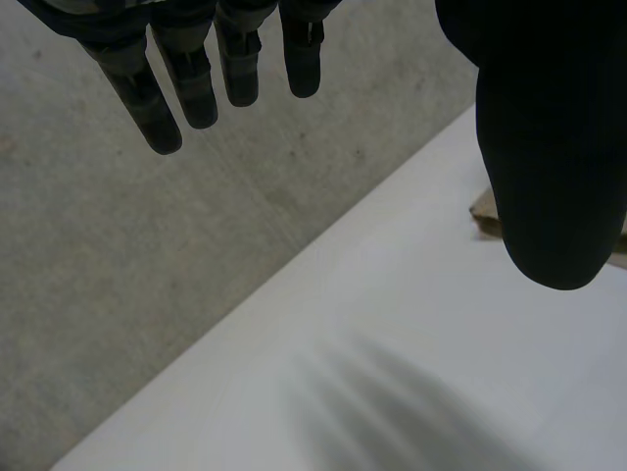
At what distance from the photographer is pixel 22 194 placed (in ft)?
1.835

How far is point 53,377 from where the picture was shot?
0.589 meters

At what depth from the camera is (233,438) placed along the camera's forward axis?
352mm

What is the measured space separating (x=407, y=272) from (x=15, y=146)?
0.577m

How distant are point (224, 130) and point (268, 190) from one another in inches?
5.00

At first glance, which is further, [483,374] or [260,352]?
[260,352]

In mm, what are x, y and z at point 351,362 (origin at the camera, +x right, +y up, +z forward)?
(32, -109, 339)

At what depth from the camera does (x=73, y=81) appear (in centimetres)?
57.4

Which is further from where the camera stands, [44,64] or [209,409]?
[44,64]

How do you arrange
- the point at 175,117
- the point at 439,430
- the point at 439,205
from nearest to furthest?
the point at 439,430 < the point at 439,205 < the point at 175,117

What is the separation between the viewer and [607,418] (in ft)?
0.599

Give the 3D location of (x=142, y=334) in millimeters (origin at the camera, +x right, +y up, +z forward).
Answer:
(-284, -157, 632)

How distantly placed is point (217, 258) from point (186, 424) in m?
0.297

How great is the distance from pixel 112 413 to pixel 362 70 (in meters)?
0.757

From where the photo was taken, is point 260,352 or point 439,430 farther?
point 260,352

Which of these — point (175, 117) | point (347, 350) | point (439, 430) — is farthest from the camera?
point (175, 117)

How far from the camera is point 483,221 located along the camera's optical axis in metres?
0.400

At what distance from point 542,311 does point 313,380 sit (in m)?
0.197

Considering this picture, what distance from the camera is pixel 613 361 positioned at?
0.665 feet

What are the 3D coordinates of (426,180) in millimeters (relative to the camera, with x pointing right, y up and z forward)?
(179, 94, 614)

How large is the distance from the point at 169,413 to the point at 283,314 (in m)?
0.188

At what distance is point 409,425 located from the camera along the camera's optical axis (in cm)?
24.7

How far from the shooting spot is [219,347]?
566mm
